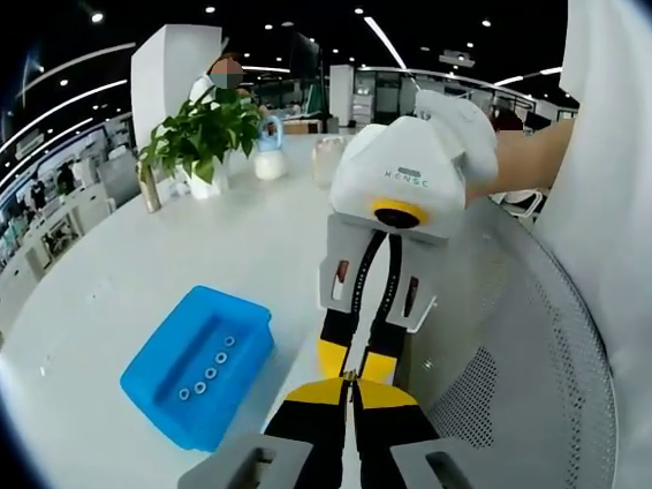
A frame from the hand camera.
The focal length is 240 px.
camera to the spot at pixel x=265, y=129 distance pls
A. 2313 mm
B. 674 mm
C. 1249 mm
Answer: B
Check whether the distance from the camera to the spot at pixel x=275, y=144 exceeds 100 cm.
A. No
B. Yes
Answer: A
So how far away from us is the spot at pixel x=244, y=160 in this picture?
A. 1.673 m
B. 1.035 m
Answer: B
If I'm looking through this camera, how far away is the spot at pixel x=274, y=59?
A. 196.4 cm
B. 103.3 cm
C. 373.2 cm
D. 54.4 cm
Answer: C
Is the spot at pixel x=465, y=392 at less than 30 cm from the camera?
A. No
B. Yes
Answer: B
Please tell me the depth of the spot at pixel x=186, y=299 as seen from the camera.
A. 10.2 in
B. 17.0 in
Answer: A
